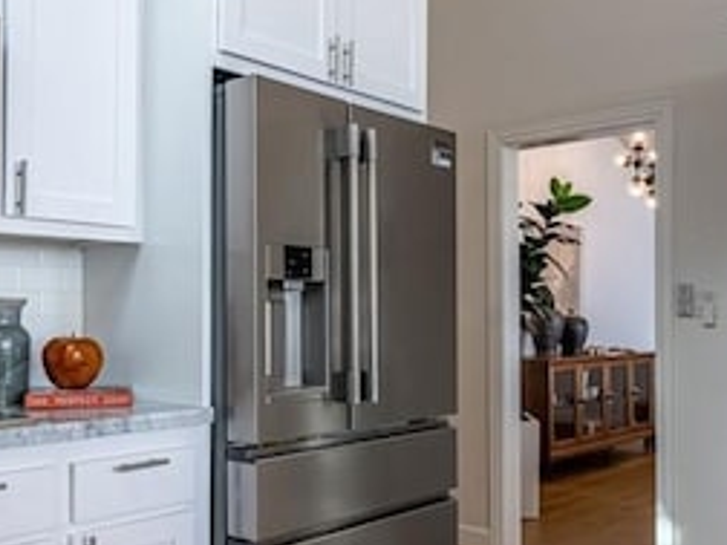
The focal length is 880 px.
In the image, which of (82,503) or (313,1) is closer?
(82,503)

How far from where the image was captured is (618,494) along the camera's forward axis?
5.77 meters

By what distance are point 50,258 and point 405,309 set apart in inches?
43.9

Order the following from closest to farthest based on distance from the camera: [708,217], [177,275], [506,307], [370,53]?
[177,275], [370,53], [708,217], [506,307]

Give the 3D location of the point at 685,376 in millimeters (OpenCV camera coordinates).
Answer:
(1373, 454, 3760)

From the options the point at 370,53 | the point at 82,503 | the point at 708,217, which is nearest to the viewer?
the point at 82,503

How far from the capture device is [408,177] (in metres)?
2.77

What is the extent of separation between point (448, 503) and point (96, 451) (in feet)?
4.22

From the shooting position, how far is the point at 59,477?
79.4 inches

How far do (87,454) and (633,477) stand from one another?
515 cm

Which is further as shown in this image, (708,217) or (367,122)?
(708,217)

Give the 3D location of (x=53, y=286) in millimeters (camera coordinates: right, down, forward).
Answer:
(-966, 51, 2699)

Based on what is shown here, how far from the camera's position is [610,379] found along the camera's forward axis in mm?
6889

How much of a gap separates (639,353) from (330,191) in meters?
5.56

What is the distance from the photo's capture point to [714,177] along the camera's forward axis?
3724 mm

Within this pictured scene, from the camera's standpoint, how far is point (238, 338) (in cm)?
231

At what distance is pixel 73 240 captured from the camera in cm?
251

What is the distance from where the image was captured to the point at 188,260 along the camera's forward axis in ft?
7.88

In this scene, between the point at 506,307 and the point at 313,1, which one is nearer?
the point at 313,1

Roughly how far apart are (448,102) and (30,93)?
2724 millimetres

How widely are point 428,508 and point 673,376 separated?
1.52 m

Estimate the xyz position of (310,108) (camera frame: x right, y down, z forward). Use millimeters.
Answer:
(-152, -450, 2465)

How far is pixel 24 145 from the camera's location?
7.56ft
